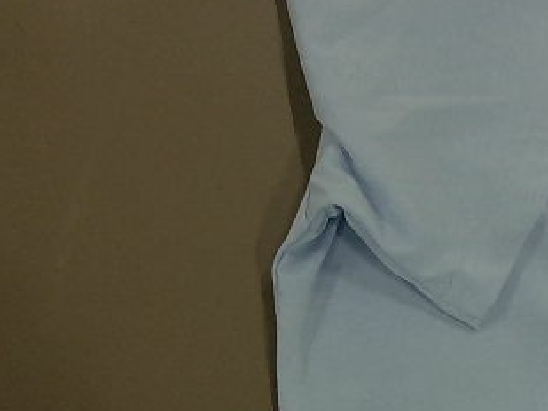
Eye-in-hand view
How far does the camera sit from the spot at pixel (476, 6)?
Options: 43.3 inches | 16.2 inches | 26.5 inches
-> 16.2 inches
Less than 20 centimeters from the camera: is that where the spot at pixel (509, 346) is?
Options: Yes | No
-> No
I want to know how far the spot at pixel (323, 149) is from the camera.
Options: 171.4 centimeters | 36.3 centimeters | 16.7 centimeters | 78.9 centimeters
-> 36.3 centimeters
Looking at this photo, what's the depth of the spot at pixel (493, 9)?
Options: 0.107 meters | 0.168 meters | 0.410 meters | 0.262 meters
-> 0.410 meters
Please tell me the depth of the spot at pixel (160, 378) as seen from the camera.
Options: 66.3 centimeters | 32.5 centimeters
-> 32.5 centimeters
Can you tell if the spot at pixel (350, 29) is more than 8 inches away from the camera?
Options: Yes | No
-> Yes
